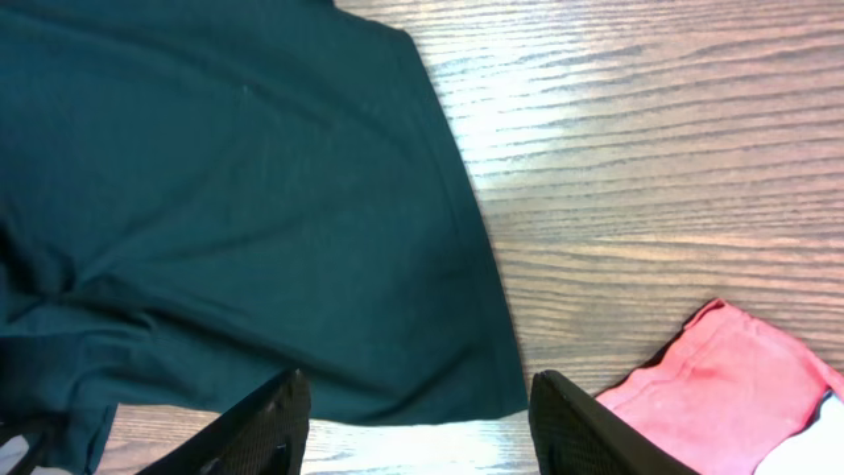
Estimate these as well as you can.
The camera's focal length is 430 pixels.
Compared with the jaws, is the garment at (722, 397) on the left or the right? right
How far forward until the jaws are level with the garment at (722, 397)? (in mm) about 136 mm
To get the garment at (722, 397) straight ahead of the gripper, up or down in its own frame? down
